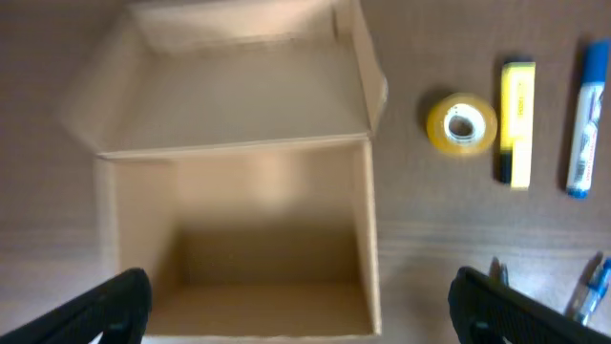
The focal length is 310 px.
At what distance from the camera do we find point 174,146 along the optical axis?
0.719 feet

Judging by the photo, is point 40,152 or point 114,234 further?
point 40,152

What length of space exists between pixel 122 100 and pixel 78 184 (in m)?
0.152

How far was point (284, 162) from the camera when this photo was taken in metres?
0.313

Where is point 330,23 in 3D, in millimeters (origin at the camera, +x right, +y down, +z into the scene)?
(22, -141, 293)

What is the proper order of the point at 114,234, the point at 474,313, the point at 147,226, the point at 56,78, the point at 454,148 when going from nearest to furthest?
the point at 474,313
the point at 114,234
the point at 147,226
the point at 454,148
the point at 56,78

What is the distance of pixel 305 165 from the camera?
31.2 centimetres

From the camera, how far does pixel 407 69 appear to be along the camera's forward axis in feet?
0.987

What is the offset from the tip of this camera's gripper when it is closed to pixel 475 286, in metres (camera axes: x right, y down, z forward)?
(0.046, -0.003, -0.013)

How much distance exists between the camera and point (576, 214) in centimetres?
29.3

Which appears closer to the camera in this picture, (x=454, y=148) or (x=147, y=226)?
(x=147, y=226)

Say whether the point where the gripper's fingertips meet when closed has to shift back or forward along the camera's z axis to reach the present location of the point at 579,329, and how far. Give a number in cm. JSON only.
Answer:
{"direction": "back", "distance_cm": 3.6}

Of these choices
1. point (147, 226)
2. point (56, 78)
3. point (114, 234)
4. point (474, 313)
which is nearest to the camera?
point (474, 313)

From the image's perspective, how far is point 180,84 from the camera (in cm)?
26.3

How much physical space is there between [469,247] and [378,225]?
0.091 metres

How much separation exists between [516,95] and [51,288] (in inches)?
20.24

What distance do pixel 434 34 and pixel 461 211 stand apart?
17.3cm

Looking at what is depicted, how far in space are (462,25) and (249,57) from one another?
0.206 meters

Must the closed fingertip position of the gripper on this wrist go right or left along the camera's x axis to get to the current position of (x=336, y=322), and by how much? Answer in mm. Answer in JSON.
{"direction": "right", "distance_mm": 23}

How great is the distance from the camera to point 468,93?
0.974 feet

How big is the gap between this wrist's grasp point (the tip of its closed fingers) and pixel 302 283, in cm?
23.3

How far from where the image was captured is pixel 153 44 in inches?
11.39

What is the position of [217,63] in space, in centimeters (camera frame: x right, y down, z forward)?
(-8.2, -9.9, 28.1)

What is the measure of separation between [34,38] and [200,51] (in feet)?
0.640

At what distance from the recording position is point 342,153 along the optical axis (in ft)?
1.013

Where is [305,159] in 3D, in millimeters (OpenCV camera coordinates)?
(-1, -14, 312)

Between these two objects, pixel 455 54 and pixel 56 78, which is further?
pixel 56 78
